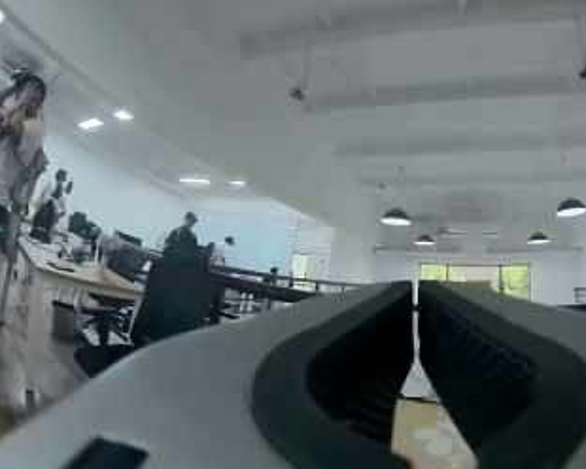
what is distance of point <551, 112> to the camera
2.77 meters

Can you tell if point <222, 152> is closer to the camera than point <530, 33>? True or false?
False

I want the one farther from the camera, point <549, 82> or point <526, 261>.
Point <526, 261>

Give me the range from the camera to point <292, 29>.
2.91 meters

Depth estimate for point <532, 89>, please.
2.48 meters

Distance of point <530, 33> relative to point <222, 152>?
4.09 meters

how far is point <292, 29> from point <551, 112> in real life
3.99 meters

